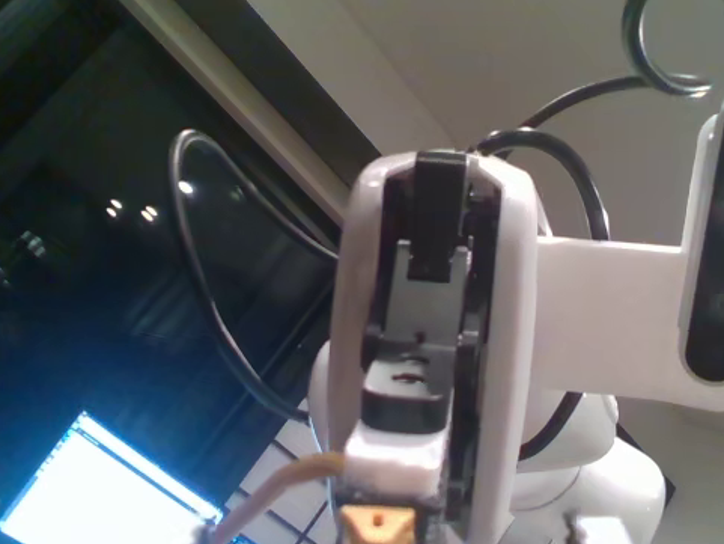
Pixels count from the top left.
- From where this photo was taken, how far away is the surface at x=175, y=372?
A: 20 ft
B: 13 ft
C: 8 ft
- C
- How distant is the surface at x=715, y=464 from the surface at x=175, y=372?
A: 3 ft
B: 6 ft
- B
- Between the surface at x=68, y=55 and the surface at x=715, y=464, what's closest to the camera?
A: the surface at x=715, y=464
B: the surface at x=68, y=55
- B
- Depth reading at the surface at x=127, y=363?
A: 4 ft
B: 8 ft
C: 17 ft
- B
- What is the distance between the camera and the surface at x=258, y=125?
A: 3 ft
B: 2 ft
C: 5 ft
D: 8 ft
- D
